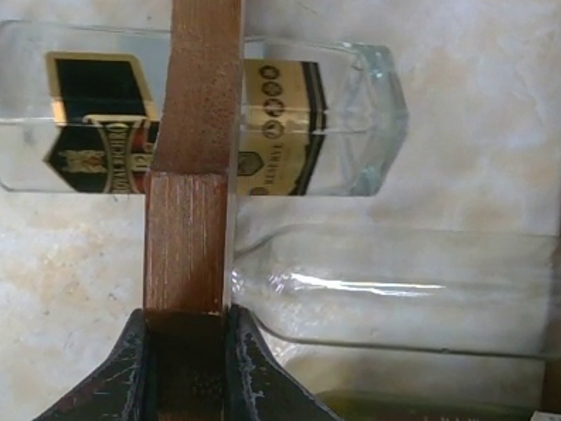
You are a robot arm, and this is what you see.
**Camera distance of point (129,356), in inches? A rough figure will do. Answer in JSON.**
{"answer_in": 4}

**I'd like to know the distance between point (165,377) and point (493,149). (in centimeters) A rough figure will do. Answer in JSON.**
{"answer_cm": 33}

